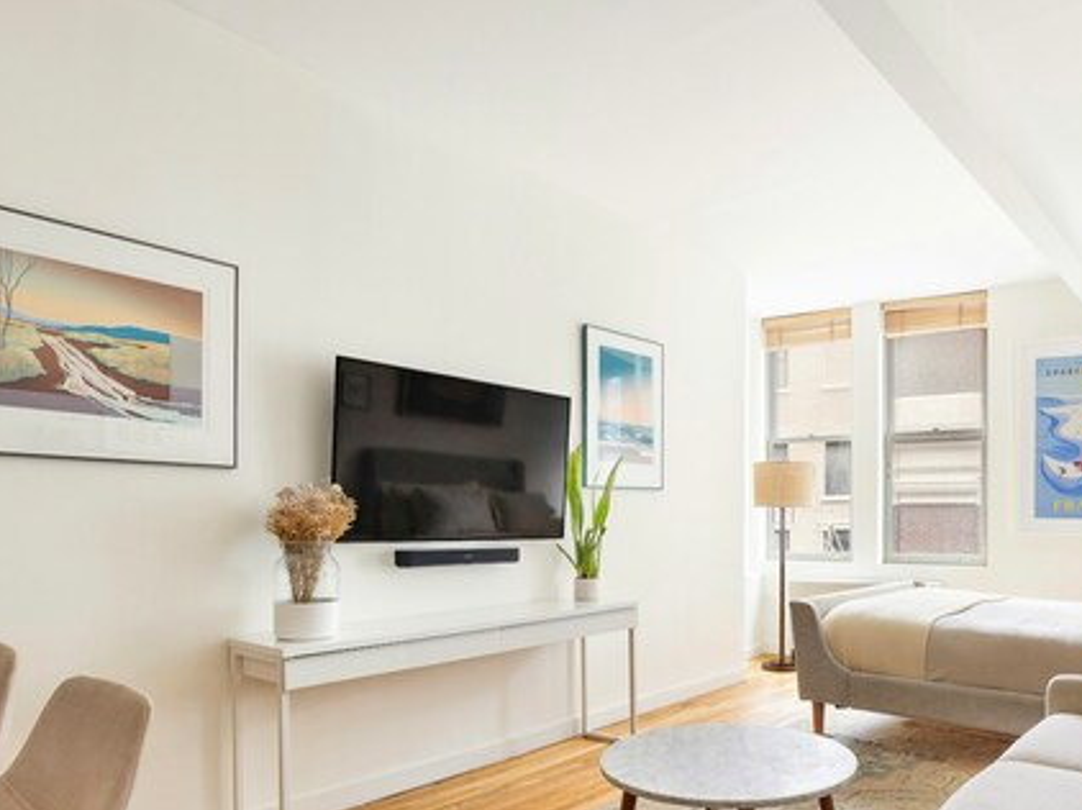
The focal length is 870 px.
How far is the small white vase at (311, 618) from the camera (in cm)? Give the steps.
Endpoints: (273, 620), (339, 620)
True span ≈ 20.8 cm
Span in the image = 339 - 273 = 66 px
Distance from the camera = focal length × true span / span in the image = 870 × 20.8 / 66 = 274.2 cm
